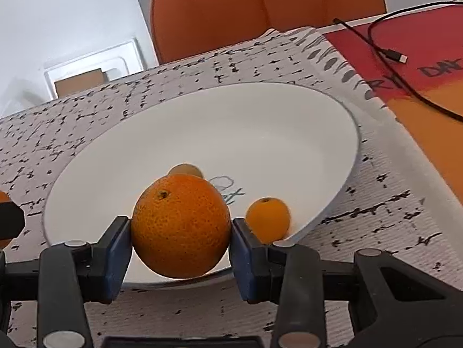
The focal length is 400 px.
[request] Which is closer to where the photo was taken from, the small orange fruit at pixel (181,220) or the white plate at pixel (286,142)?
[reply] small orange fruit
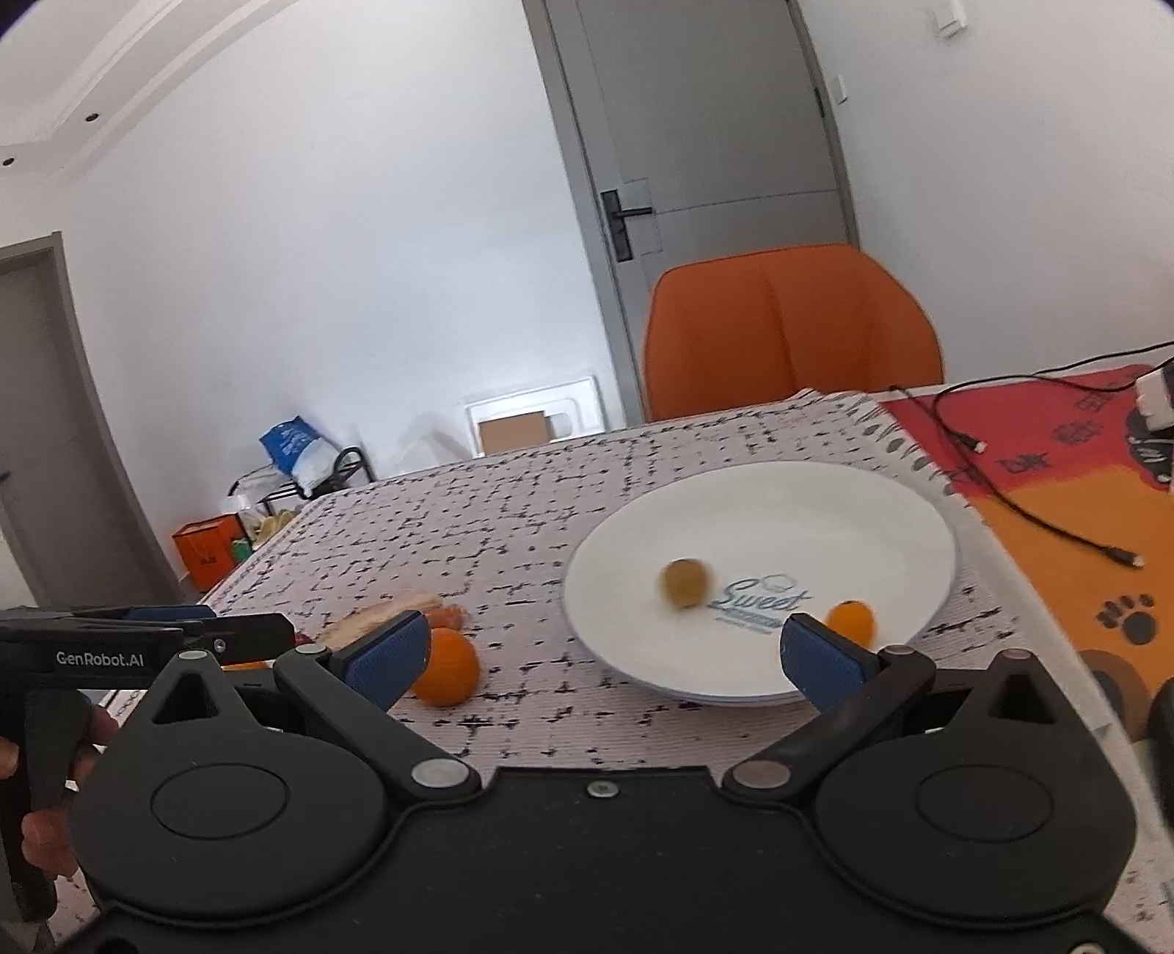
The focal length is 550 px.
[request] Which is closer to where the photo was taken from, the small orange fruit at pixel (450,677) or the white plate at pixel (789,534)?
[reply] small orange fruit
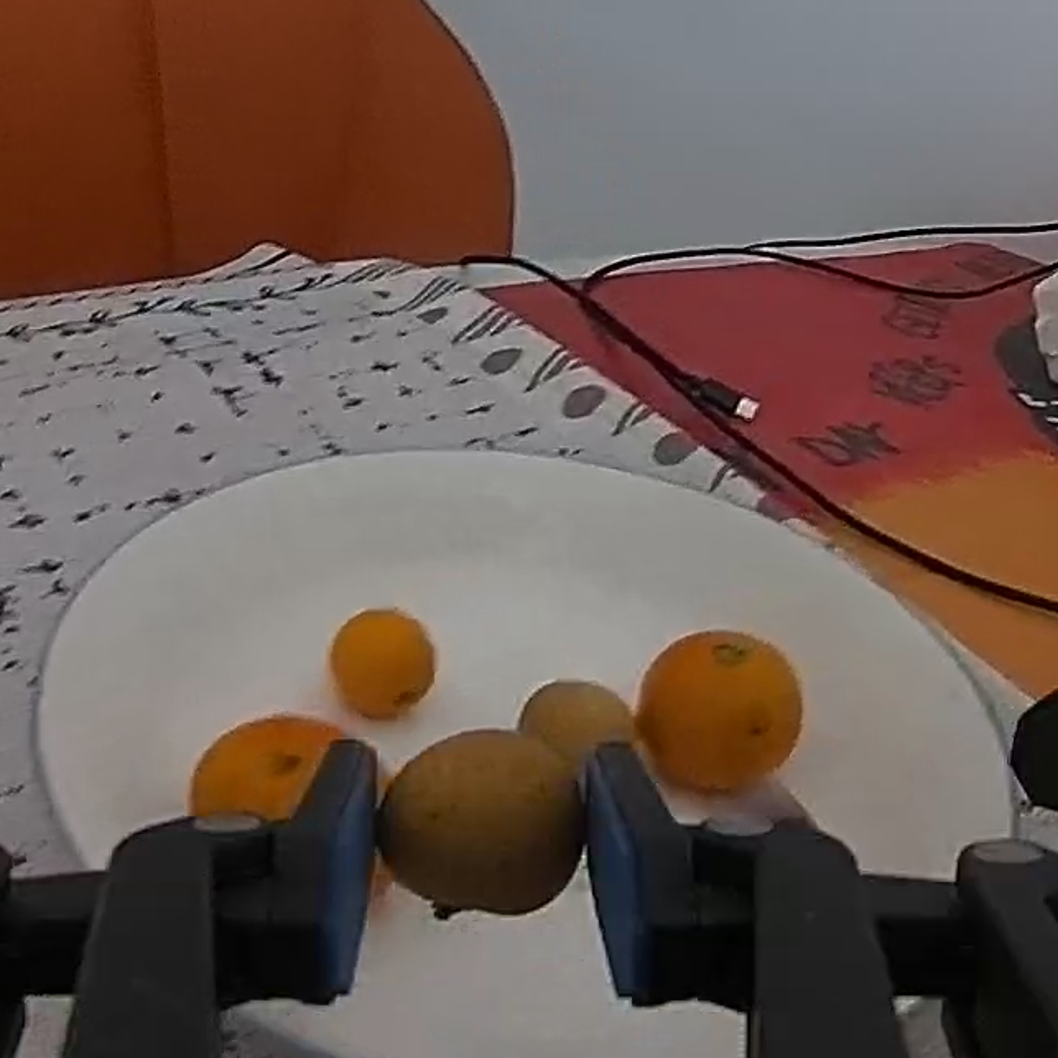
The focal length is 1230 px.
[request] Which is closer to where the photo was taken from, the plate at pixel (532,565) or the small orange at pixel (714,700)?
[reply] small orange
